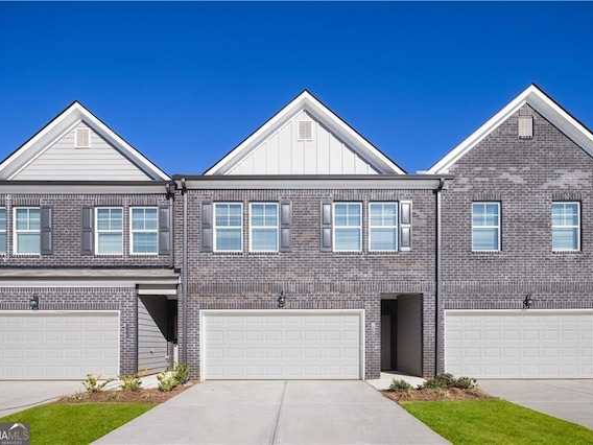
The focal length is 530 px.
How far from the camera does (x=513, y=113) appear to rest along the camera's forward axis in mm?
16330

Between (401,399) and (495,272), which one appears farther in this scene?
(495,272)

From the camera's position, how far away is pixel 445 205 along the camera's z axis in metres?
16.0

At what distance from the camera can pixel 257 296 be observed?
51.8 feet

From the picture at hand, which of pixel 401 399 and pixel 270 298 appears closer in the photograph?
pixel 401 399

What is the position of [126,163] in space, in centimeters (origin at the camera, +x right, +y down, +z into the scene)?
(-542, -189, 1692)

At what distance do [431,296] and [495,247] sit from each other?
2.50 meters

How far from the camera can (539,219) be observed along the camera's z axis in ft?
52.6

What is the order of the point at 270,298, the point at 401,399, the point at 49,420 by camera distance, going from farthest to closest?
1. the point at 270,298
2. the point at 401,399
3. the point at 49,420

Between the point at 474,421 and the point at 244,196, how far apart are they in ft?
29.6

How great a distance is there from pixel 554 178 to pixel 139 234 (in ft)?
42.2

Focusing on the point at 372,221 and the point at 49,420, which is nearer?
the point at 49,420

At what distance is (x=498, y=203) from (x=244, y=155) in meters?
7.93

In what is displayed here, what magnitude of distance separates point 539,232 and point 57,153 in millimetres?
15223

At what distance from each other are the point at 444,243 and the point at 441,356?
3.33 m

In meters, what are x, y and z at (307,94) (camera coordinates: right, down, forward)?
(0.34, -3.96, 16.36)

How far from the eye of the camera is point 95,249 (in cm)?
1625

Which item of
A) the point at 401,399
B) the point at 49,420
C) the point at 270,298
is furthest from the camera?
the point at 270,298

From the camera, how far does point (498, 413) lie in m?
10.7

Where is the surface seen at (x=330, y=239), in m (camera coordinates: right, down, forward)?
(1.02, 0.52, 15.90)

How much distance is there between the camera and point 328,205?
16.0m

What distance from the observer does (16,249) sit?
1627 centimetres

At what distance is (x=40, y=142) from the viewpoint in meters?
16.8
